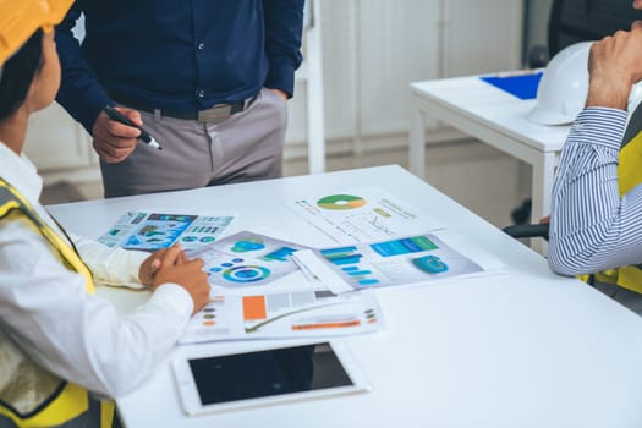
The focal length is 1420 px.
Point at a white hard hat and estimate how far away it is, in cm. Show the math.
Pixel: (563, 86)
Edges: (547, 124), (582, 42)
Size in pixels = √((582 − 547)² + (124 − 42)²) = 89 px
Real size ≈ 19.5 cm
Distance = focal length × real size ÷ size in pixels = 1420 × 19.5 ÷ 89 = 311.1 cm
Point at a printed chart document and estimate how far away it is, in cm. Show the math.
Pixel: (399, 262)
Edges: (298, 262), (497, 259)
Size in pixels = √((497 − 298)² + (262 − 259)²) = 199 px
Real size ≈ 32.2 cm
Distance = focal length × real size ÷ size in pixels = 1420 × 32.2 ÷ 199 = 229.8 cm
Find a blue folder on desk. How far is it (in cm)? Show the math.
Pixel: (516, 83)
Edges: (479, 77), (538, 84)
Size in pixels = √((538 − 479)² + (84 − 77)²) = 59 px
Real size ≈ 14.7 cm
Distance = focal length × real size ÷ size in pixels = 1420 × 14.7 ÷ 59 = 353.8 cm
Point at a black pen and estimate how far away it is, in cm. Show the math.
Pixel: (131, 124)
Edges: (105, 107), (162, 148)
Size in pixels = √((162 − 105)² + (148 − 107)²) = 70 px
Real size ≈ 12.4 cm
Distance = focal length × real size ÷ size in pixels = 1420 × 12.4 ÷ 70 = 251.5 cm
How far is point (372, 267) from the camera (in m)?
2.294
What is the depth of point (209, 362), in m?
2.041
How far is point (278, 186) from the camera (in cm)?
268.9
